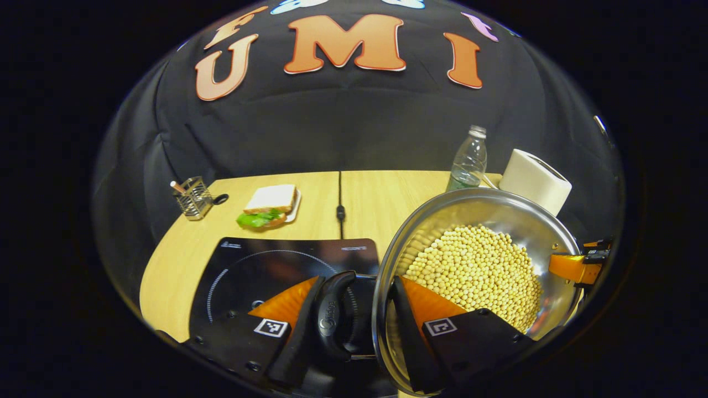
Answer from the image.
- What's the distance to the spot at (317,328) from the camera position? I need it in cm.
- 8 centimetres or so.
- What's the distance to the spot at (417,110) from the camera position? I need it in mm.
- That's 411 millimetres.
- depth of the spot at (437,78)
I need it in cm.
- Depth: 33 centimetres.
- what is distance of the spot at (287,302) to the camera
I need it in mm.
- 91 millimetres from the camera.
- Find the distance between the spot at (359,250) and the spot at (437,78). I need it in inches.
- Around 21 inches.
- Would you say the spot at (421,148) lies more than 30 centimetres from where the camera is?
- yes
